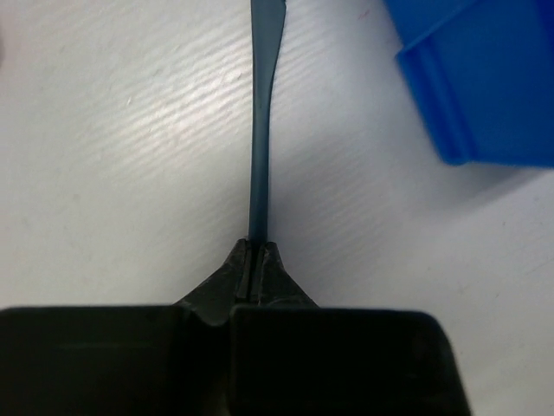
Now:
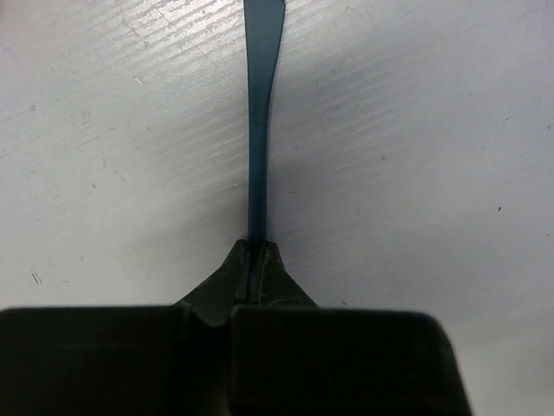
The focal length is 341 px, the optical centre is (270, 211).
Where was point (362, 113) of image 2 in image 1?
hidden
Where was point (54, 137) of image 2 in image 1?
hidden
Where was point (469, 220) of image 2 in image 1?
hidden
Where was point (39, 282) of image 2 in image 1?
out of view
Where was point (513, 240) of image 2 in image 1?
hidden
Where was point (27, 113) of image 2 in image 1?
out of view
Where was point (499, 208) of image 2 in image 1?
hidden
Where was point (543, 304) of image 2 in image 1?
out of view
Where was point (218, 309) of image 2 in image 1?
on the gripper
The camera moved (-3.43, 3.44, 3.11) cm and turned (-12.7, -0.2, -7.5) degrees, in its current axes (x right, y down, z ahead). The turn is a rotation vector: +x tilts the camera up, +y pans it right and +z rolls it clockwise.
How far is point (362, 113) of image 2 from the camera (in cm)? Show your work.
Match in image 1: hidden, so can't triangulate
Depth by eye ≈ 12.8 cm
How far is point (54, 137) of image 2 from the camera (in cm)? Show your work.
Match in image 1: hidden, so can't triangulate
Depth by eye ≈ 12.9 cm
